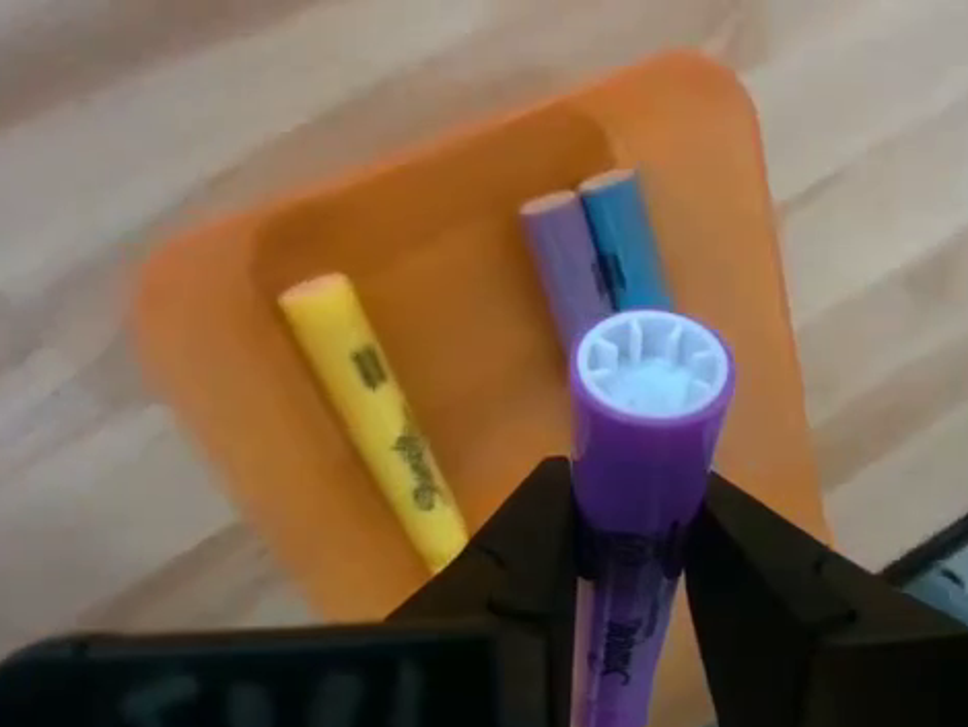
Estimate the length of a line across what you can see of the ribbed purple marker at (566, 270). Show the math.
Physical size ≈ 1.6 cm
Edges: (542, 279), (596, 261)
Size in the image = √((596 − 542)² + (279 − 261)²) = 57 px
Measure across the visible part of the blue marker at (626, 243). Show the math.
Physical size ≈ 1.6 cm
Edges: (599, 252), (652, 236)
Size in the image = √((652 − 599)² + (252 − 236)²) = 55 px
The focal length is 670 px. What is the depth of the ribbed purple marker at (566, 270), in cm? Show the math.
Depth = focal length × physical size / size in the image = 670 × 1.6 / 57 = 18.8 cm
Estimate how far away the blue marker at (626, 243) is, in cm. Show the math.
Depth = focal length × physical size / size in the image = 670 × 1.6 / 55 = 19.5 cm
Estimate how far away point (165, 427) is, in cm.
18.5
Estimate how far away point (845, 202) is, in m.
0.226
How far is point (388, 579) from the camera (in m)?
0.226
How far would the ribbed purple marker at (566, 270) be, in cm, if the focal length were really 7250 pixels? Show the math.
Depth = focal length × physical size / size in the image = 7250 × 1.6 / 57 = 203.5 cm
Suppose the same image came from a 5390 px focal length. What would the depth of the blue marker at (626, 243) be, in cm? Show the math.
Depth = focal length × physical size / size in the image = 5390 × 1.6 / 55 = 156.8 cm
